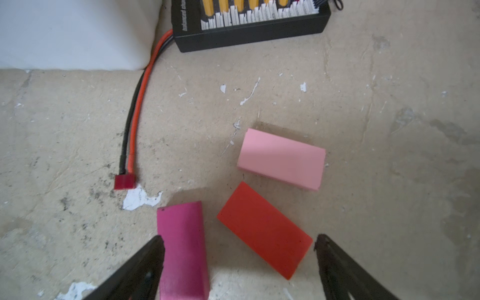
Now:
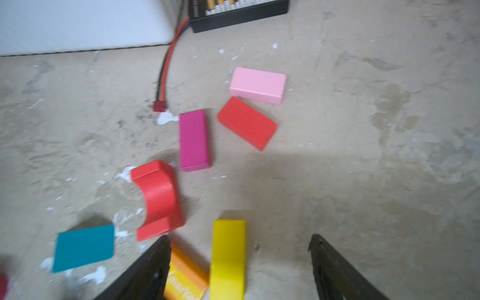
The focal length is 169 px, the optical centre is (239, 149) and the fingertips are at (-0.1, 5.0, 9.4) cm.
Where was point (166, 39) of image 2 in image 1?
[136, 64]
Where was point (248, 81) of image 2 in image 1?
[268, 158]
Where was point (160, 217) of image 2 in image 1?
out of view
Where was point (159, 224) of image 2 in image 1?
out of view
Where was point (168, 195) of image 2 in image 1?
out of view
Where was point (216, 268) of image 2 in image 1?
out of view
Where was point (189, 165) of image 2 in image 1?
out of view
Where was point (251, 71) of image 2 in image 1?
[271, 137]
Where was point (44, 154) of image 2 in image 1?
out of view
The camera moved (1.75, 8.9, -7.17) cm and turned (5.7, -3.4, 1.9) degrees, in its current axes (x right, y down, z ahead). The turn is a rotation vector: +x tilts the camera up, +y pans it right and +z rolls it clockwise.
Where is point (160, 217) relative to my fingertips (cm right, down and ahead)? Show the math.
Match in image 1: out of view, so can't triangulate
Estimated depth ≈ 15.4 cm
Right of the camera ≈ -7.2 cm
Down from the camera ≈ 5.8 cm
Offset = (right, down, depth) − fingertips = (-7.2, 5.8, 15.4) − (-0.1, 5.0, 9.4) = (-7.1, 0.8, 6.0) cm
Between the fingers? no
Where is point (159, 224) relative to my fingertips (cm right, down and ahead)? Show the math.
Match in image 1: out of view, so can't triangulate
Estimated depth ≈ 14.3 cm
Right of the camera ≈ -6.8 cm
Down from the camera ≈ 6.0 cm
Offset = (right, down, depth) − fingertips = (-6.8, 6.0, 14.3) − (-0.1, 5.0, 9.4) = (-6.7, 1.0, 4.9) cm
Between the fingers? no
